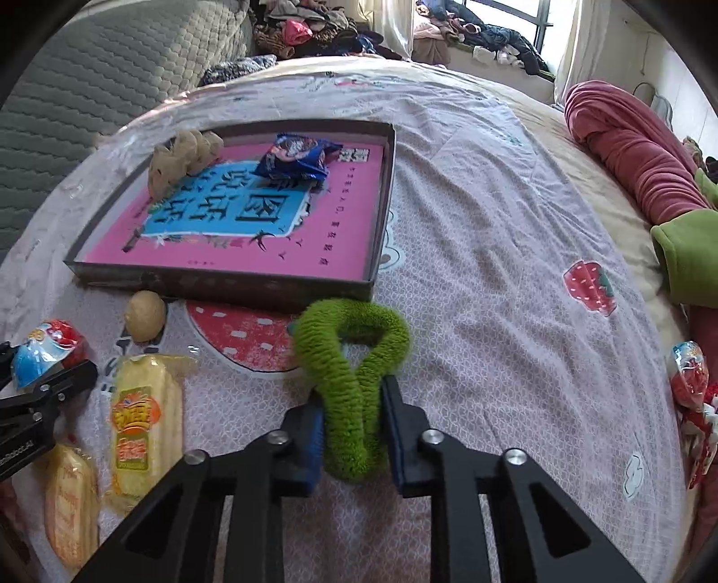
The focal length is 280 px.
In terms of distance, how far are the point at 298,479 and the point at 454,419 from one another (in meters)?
0.085

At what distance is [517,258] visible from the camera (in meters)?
0.183

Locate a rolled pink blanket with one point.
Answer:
[637,148]

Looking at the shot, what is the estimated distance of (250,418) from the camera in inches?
4.76

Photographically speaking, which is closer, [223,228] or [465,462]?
[465,462]

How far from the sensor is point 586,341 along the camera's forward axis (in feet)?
0.470

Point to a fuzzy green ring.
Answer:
(332, 368)

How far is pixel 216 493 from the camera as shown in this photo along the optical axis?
6.0 cm

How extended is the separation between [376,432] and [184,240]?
204 millimetres

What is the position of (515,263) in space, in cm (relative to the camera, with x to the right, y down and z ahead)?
(11.9, -3.8, 18.0)

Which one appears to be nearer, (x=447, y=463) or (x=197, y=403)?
(x=447, y=463)

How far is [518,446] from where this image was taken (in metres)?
0.111

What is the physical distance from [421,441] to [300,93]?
1.822ft

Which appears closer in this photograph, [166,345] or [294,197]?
[166,345]

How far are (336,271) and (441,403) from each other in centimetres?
10.0

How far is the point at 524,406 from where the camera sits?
0.123 m

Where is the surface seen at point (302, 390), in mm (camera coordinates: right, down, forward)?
(-27, 39, 132)

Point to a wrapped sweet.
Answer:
(687, 372)

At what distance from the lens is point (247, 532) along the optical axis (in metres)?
0.042

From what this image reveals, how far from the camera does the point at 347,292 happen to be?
5.44 inches
